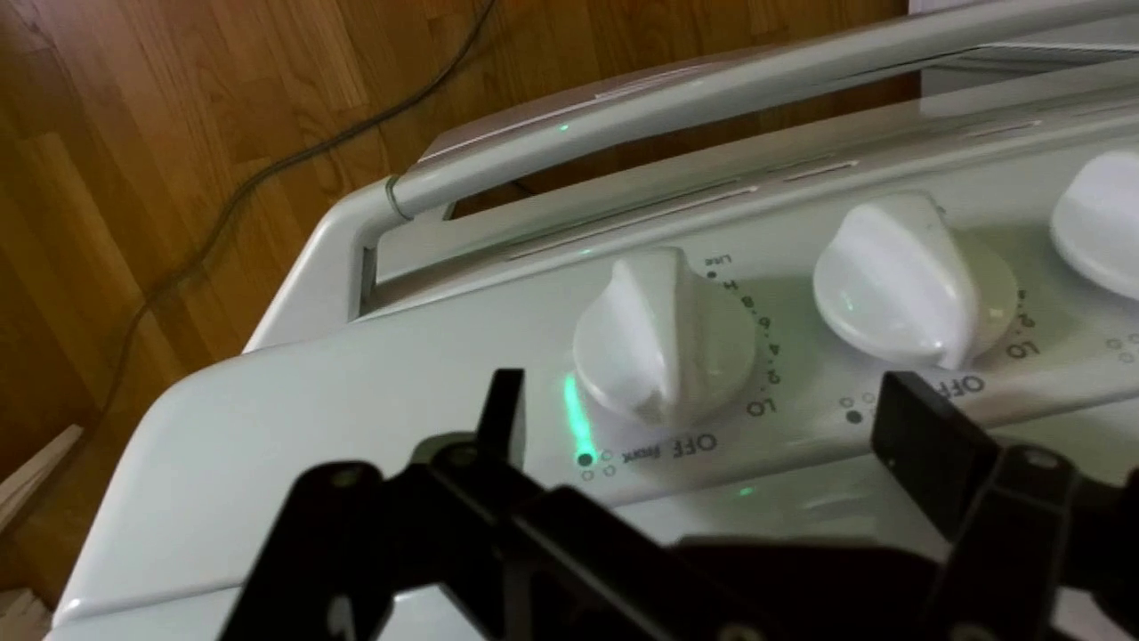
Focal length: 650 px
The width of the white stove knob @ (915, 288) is 0.049 m.
